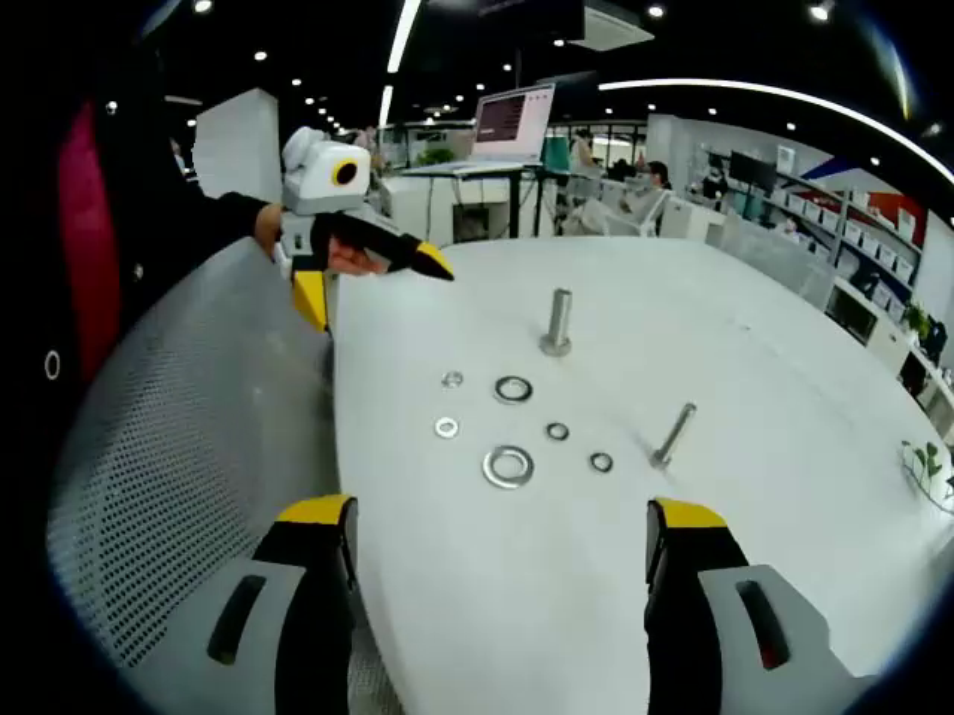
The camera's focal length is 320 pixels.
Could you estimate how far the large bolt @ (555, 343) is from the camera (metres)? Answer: 0.314m
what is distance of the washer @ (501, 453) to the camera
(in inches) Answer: 8.8in
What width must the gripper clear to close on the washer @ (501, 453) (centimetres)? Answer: 3.5cm
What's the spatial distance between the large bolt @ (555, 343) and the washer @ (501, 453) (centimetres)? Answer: 13.8cm
